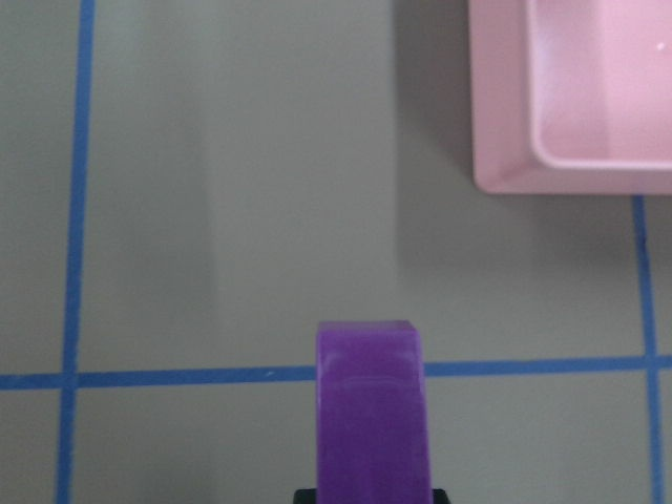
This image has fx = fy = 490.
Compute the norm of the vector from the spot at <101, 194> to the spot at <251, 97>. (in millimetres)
122 mm

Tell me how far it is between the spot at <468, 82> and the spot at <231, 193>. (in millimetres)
191 mm

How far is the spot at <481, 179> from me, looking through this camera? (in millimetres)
334 mm

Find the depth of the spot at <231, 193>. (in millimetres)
337 mm

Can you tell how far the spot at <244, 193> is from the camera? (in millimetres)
338 mm

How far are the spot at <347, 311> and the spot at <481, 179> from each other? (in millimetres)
129 mm

